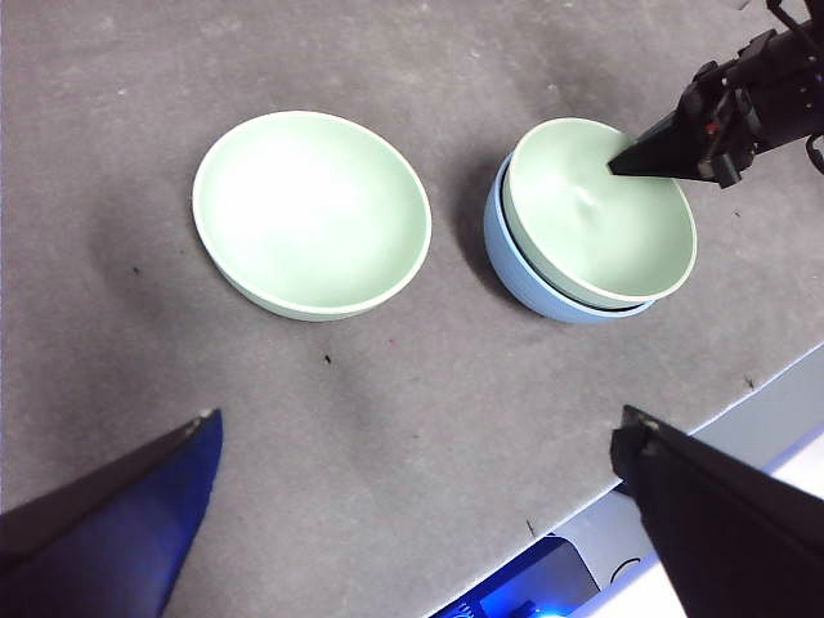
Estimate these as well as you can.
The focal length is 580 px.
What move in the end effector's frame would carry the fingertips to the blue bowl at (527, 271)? right: 2.6 inches, down: 1.3 inches and forward: 9.2 inches
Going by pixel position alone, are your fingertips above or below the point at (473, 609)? above
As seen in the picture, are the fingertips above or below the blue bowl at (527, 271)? below
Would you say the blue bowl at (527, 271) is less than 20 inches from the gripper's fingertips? yep
